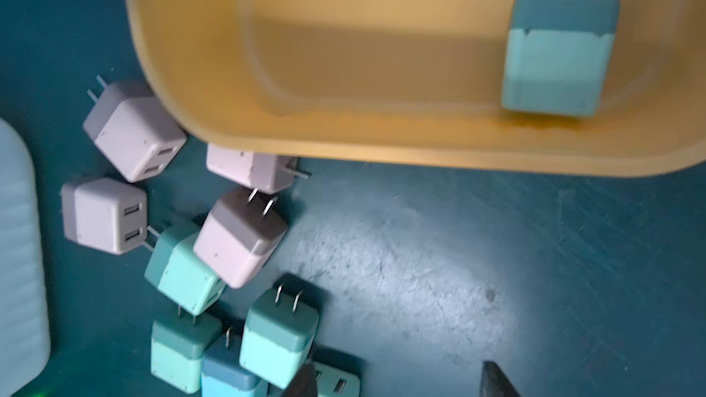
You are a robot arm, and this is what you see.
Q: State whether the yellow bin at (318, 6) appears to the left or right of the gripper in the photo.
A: left
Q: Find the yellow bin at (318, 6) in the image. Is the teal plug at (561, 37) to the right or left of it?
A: right
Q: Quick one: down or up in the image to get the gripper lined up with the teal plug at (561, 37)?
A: up
